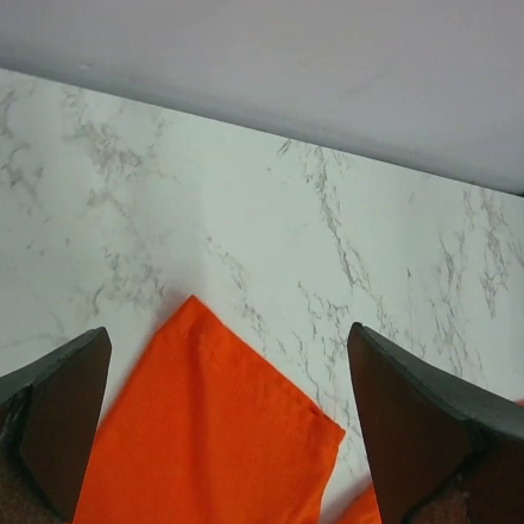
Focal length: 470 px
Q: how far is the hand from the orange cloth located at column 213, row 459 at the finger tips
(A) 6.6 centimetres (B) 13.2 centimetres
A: (B) 13.2 centimetres
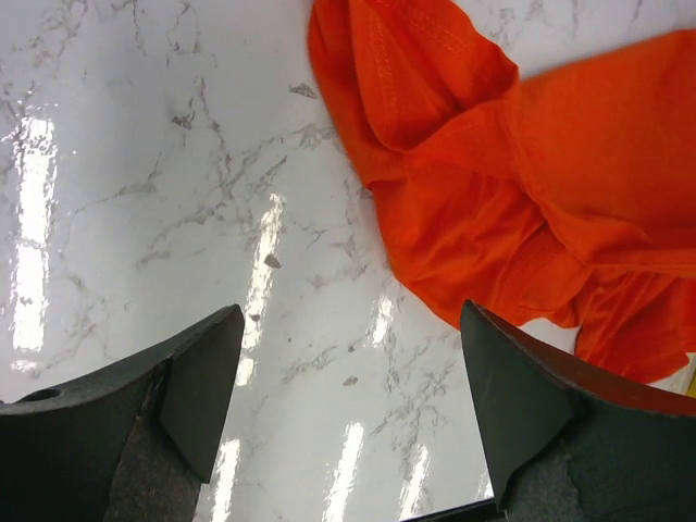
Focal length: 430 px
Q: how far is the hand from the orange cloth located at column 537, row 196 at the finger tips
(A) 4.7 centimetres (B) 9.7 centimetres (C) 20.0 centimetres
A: (C) 20.0 centimetres
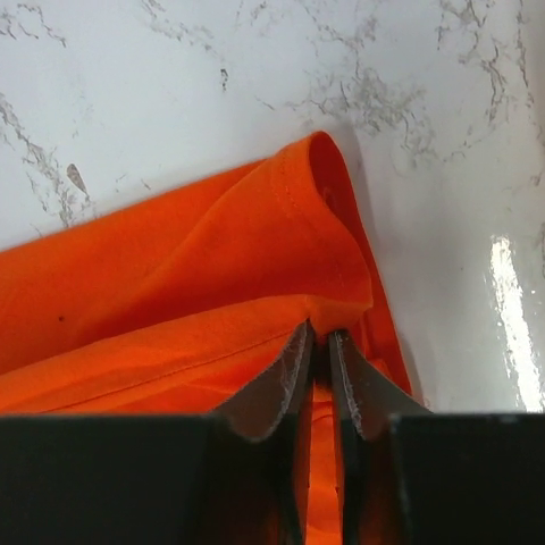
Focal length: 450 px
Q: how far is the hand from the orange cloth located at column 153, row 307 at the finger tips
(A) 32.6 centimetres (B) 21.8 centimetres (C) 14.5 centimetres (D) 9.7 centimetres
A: (D) 9.7 centimetres
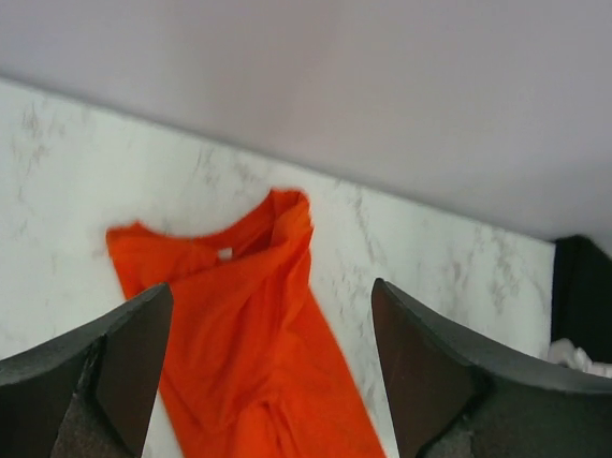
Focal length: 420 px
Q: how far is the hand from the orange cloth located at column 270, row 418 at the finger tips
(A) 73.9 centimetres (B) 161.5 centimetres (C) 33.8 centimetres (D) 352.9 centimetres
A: (C) 33.8 centimetres
